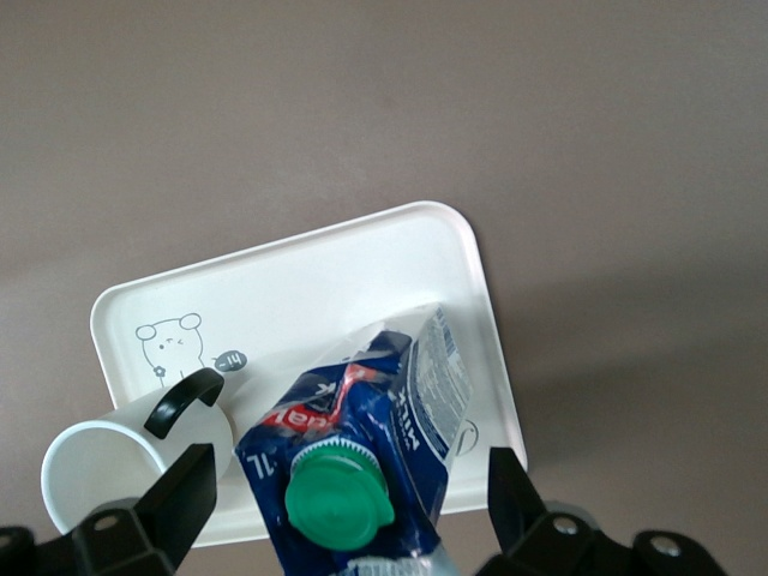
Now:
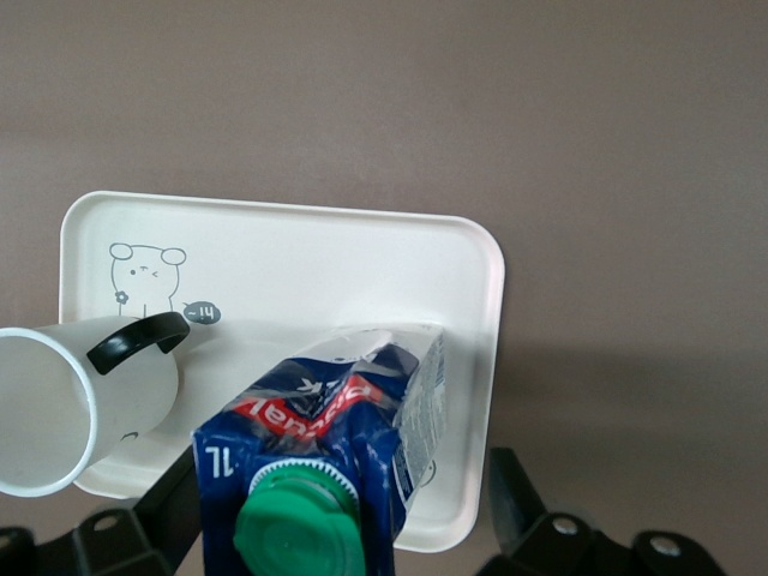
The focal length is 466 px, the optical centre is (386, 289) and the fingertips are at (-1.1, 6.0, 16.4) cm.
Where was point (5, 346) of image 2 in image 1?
[78, 439]
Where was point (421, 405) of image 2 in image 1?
[437, 375]
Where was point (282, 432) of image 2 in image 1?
[306, 429]
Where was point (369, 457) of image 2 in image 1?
[372, 422]
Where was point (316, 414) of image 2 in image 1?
[332, 407]
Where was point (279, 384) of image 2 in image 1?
[299, 395]
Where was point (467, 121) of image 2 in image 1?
[397, 116]
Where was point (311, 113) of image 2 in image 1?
[262, 158]
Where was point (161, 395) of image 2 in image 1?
[219, 443]
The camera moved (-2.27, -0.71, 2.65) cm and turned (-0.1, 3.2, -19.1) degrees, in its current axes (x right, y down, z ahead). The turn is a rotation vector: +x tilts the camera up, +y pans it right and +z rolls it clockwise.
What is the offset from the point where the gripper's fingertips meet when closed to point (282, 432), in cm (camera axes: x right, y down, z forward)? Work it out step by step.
In image 1: (306, 429)
Lens distortion: small
Without the rotation = (306, 429) rotated by (0.1, -3.2, 19.1) degrees = (237, 391)
Parallax in x = 237 − 282 = -45 px
Pixels from centre = 237 − 386 = -149 px
Depth = (focal length × move right − pixels from centre × move ahead) ÷ parallax = (466 × (-2.27) − (-149) × 2.65) ÷ (-45) = (-1057.82 − (-394.85)) ÷ (-45) = -662.97 ÷ (-45) = 14.7 cm
Right of the camera = (x − centre x) × depth ÷ focal length = (282 − 386) × 14.7 ÷ 466 = -3.3 cm
Down from the camera = (y − centre y) × depth ÷ focal length = (432 − 289) × 14.7 ÷ 466 = 4.5 cm
Offset = (right, down, depth) − fingertips = (-3.3, 4.5, 14.7) − (-1.1, 6.0, 16.4) = (-2.2, -1.5, -1.7) cm
Between the fingers? maybe
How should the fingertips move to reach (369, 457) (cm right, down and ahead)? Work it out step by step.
In image 1: (372, 422)
Lens distortion: small
Without the rotation = (372, 422) rotated by (0.1, -3.2, 19.1) degrees = (303, 406)
Parallax in x = 303 − 369 = -66 px
Pixels from centre = 303 − 386 = -83 px
Depth = (focal length × move right − pixels from centre × move ahead) ÷ parallax = (466 × (-2.27) − (-83) × 2.65) ÷ (-66) = (-1057.82 − (-219.95)) ÷ (-66) = -837.87 ÷ (-66) = 12.7 cm
Right of the camera = (x − centre x) × depth ÷ focal length = (369 − 386) × 12.7 ÷ 466 = -0.5 cm
Down from the camera = (y − centre y) × depth ÷ focal length = (457 − 289) × 12.7 ÷ 466 = 4.6 cm
Offset = (right, down, depth) − fingertips = (-0.5, 4.6, 12.7) − (-1.1, 6.0, 16.4) = (0.6, -1.4, -3.7) cm
Between the fingers? no
